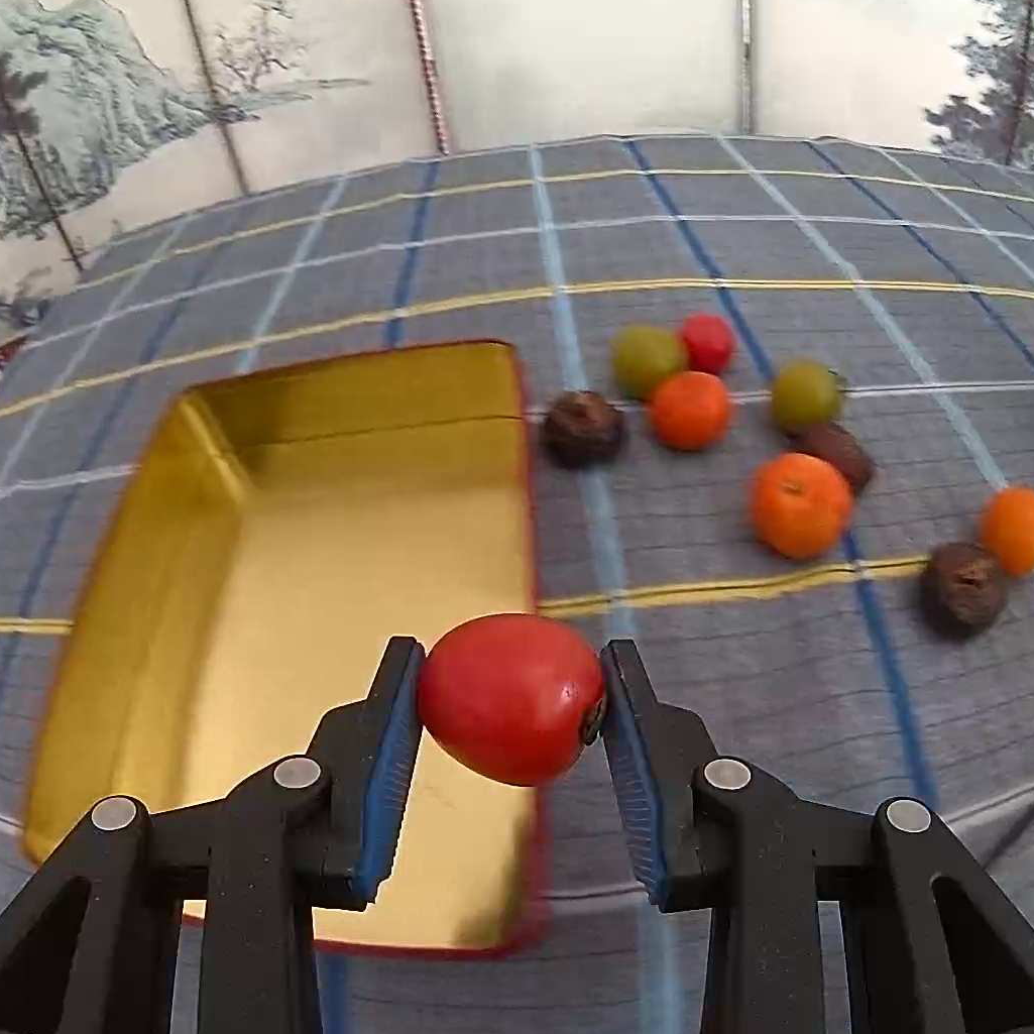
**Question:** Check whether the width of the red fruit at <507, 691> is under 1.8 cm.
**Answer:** No.

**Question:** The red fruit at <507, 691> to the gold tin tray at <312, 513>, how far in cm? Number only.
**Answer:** 20.3

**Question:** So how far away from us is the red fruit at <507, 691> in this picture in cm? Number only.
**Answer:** 10.0

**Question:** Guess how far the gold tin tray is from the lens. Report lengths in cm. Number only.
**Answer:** 28.0

